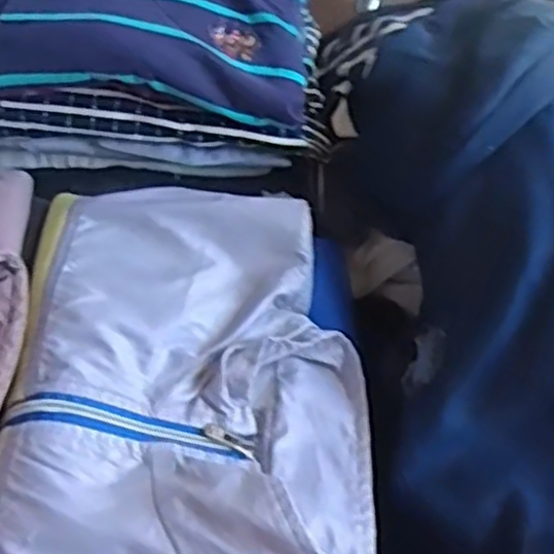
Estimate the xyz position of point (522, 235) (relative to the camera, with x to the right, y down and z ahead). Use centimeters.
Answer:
(13.9, -2.4, 43.6)

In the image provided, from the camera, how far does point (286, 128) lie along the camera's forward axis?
0.504 m

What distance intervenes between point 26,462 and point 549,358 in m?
0.281

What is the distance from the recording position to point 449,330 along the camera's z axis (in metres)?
0.462

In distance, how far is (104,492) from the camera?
38.5 cm

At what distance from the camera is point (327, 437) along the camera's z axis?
44.8cm

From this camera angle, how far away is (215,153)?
51.0 centimetres

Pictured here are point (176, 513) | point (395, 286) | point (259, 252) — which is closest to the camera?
point (176, 513)

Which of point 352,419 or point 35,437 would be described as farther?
point 352,419

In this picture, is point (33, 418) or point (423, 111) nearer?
point (33, 418)

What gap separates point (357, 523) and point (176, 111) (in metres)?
0.271

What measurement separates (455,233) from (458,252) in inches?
0.44

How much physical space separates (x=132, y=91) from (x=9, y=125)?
81 mm

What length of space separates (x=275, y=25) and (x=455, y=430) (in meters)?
0.281

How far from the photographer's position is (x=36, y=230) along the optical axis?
1.596 feet

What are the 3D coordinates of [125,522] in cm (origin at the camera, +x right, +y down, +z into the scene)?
(-7.3, 11.8, 37.6)

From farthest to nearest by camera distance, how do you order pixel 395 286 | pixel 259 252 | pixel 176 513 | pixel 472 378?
pixel 395 286 → pixel 259 252 → pixel 472 378 → pixel 176 513

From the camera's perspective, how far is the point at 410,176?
485 mm

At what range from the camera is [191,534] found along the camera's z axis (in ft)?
1.216

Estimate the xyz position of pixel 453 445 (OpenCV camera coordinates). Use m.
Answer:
(0.098, 0.093, 0.437)

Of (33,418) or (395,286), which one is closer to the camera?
(33,418)

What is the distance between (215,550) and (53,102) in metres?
0.285

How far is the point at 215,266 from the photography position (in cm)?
47.4
